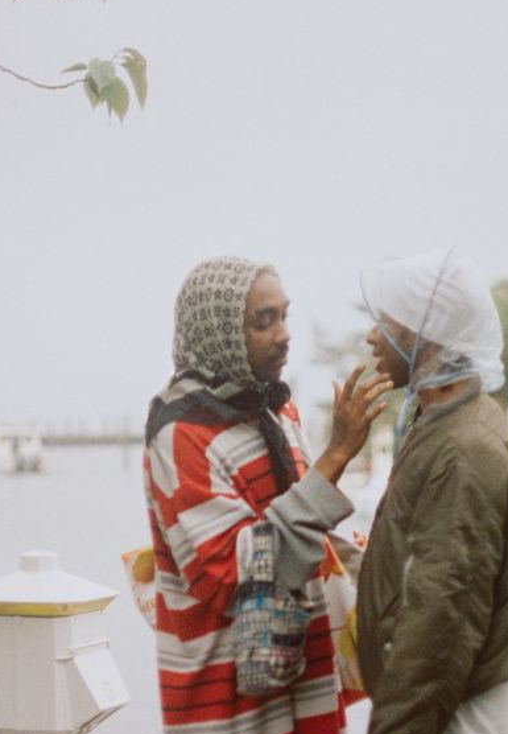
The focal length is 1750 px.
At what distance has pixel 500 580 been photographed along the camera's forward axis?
2.44m

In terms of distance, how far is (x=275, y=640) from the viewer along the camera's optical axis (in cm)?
253

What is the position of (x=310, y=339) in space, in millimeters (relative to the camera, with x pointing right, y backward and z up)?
(1066, -32840, 503)

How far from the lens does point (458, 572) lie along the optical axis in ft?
7.77

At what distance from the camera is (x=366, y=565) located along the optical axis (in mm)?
2531

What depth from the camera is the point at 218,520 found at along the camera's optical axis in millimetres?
2561

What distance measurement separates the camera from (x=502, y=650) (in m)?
2.44

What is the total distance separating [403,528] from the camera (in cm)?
248

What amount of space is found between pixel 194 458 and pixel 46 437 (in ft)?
168

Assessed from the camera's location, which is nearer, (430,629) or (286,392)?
(430,629)

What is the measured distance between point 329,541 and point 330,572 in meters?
0.11

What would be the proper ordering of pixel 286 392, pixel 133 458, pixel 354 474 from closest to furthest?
pixel 286 392 < pixel 354 474 < pixel 133 458

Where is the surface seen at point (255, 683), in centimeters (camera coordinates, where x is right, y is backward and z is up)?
(0, -255, -47)

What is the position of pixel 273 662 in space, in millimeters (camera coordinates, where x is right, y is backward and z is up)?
(28, -2532, -431)

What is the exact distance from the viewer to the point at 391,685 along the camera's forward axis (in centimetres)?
238

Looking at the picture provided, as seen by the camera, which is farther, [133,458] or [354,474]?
[133,458]

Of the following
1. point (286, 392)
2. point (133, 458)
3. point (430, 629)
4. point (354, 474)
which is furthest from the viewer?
point (133, 458)

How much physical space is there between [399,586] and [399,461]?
18cm

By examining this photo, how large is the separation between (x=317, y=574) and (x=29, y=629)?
0.95 meters

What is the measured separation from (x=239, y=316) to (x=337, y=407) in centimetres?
20

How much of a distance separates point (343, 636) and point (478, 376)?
0.47 metres

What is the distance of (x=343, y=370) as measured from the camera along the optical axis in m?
30.8
